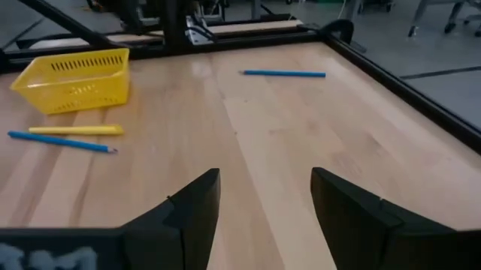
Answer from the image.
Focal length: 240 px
Does the left half of the photo contain more or less of the yellow basket located at (74, 82) than the right half?
(A) more
(B) less

A

Would tapping the yellow basket located at (74, 82) from the right move it closer to the middle of the image?
(A) no
(B) yes

A

